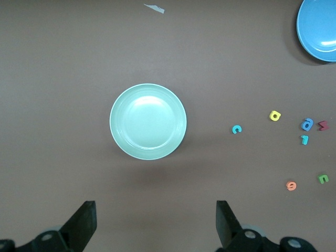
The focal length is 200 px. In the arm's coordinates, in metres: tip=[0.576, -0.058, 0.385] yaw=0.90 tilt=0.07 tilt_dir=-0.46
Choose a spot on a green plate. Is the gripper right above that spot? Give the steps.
Green plate: pixel (148, 122)
Where the gripper would land: (163, 129)
Gap right in the picture ~ -0.041 m
Gap up in the picture ~ 0.021 m
Picture right, in the arm's axes = (cos(yaw), sin(yaw)) = (cos(0.90), sin(0.90)) = (0.622, 0.783)
Picture up, in the arm's axes = (-sin(yaw), cos(yaw)) = (-0.783, 0.622)
Move = gap right * picture right + gap up * picture up = -0.041 * (0.622, 0.783) + 0.021 * (-0.783, 0.622) = (-0.042, -0.019) m
New position = tip + move = (0.576, -0.058) + (-0.042, -0.019) = (0.534, -0.077) m
Distance to move = sqrt((-0.042)**2 + (-0.019)**2) = 0.046 m
Lined up (within 0.02 m)? 0.046 >= 0.02, so no
